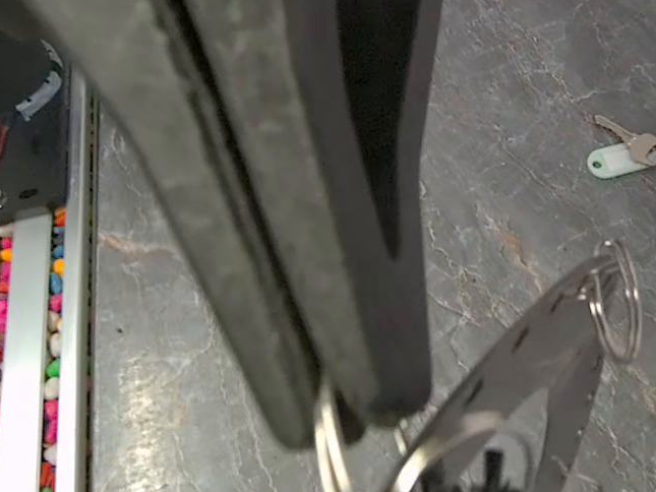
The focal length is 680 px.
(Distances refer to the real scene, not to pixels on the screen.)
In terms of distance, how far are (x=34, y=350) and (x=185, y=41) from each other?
39.9 centimetres

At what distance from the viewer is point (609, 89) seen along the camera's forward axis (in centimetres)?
45.6

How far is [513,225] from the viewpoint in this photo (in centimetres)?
42.3

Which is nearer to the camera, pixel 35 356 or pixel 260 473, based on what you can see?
pixel 260 473

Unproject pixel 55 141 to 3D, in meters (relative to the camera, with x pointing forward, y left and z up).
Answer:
(0.489, 0.171, 0.068)

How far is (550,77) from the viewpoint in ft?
1.538

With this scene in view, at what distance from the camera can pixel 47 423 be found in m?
0.420

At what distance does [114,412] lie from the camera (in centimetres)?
41.2

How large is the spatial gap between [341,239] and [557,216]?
0.378 m

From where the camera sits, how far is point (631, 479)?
349mm

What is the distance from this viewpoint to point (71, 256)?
1.512ft

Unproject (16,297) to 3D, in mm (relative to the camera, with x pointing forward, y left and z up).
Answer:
(454, 174, -23)

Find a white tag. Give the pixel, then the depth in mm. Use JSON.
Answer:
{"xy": [613, 163], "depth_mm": 428}

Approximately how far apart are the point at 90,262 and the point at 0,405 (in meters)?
0.084

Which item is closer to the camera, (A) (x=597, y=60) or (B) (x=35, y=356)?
(B) (x=35, y=356)

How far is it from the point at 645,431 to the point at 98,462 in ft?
0.938

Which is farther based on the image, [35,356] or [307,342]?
[35,356]

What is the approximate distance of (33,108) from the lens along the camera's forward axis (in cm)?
49.1
